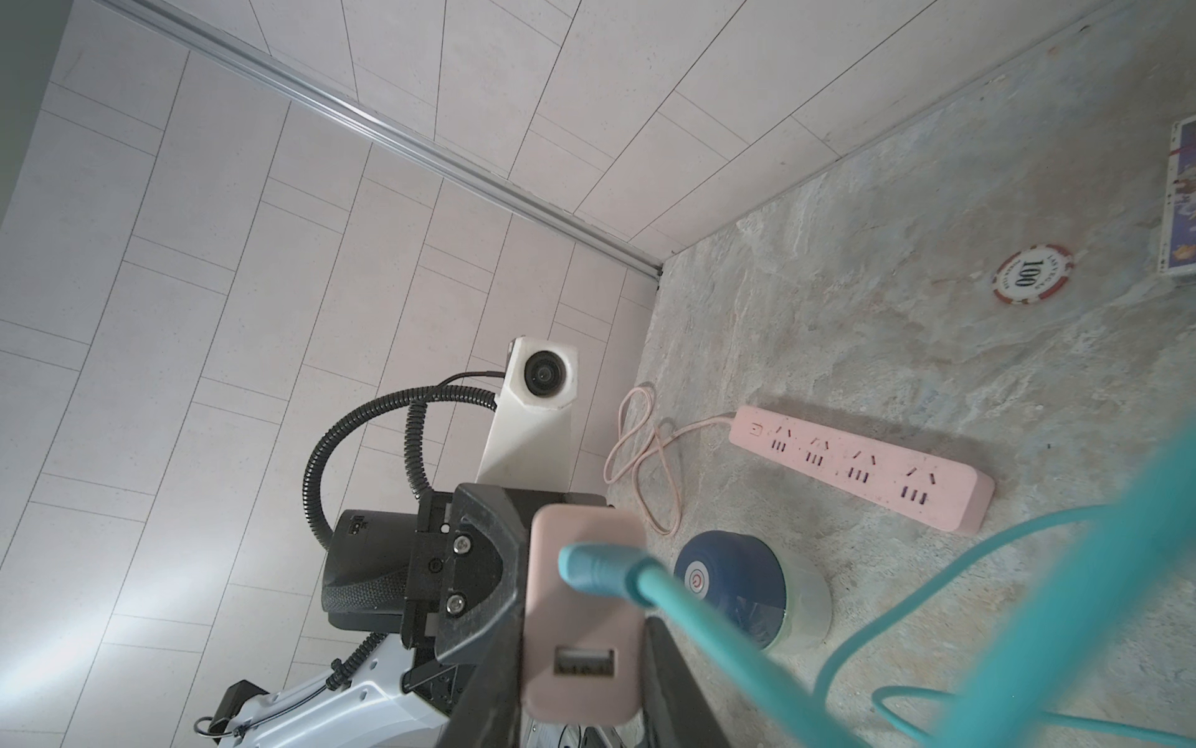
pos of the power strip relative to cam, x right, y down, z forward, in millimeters 231, 52, 340
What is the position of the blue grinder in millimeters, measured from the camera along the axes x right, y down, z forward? 106, 139, 337
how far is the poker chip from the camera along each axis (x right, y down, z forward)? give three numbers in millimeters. 319, -82, 295
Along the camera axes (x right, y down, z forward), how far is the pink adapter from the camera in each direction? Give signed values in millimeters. -1, 42, 85
